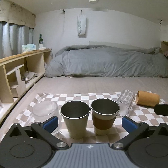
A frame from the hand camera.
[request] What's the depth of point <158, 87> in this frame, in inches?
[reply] 32.1
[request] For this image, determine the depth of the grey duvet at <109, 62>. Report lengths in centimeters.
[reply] 111.4
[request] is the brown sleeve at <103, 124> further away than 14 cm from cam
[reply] yes
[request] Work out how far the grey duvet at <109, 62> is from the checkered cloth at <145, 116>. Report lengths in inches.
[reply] 34.2
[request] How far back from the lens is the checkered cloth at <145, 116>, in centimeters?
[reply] 34.6
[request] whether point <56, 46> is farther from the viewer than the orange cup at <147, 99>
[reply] yes
